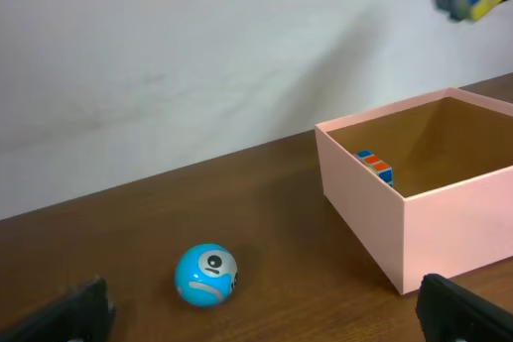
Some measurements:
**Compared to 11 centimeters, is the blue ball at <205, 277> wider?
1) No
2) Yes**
1) No

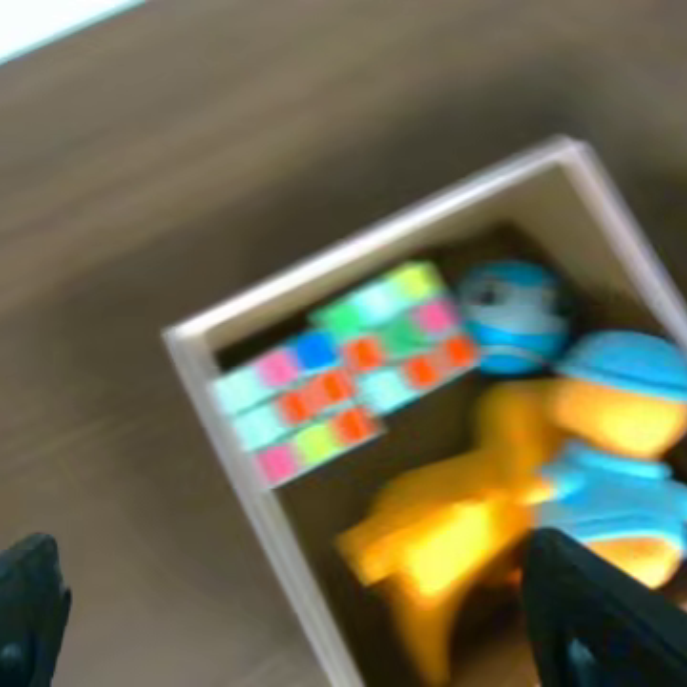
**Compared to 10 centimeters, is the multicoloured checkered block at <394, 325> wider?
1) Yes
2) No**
2) No

